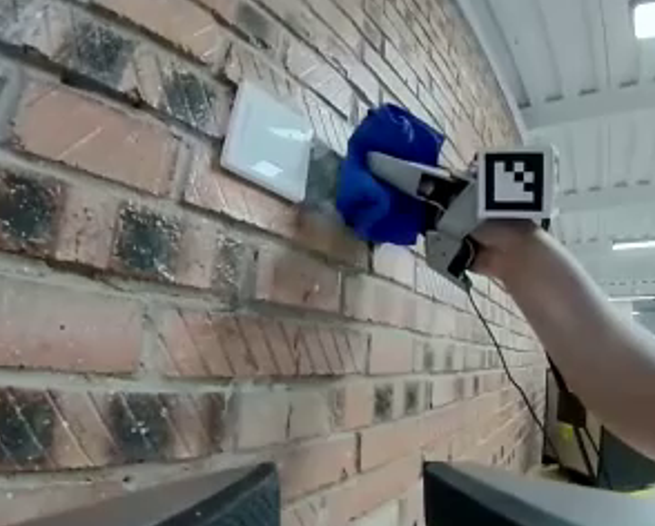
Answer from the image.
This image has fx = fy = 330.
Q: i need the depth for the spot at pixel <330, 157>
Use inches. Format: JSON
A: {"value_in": 15.1}
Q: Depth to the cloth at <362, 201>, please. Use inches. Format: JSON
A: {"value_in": 14.3}
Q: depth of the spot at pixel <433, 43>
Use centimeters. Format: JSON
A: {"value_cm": 73.7}
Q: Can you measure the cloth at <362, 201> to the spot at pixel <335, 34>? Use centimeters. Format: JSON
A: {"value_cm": 25.3}
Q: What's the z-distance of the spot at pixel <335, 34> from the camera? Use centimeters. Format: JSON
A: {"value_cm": 41.9}
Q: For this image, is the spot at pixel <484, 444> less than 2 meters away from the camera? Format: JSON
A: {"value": true}
